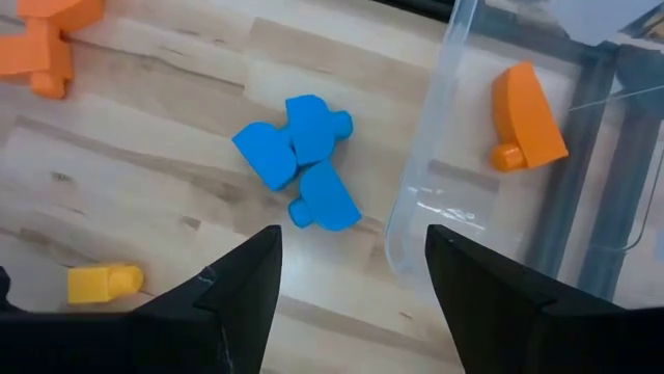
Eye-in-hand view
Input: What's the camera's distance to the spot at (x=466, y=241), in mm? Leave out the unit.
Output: 92
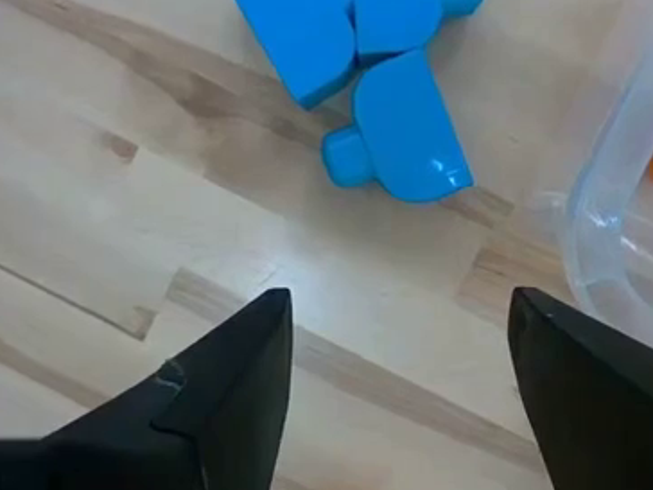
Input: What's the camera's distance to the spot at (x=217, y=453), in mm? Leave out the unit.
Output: 65
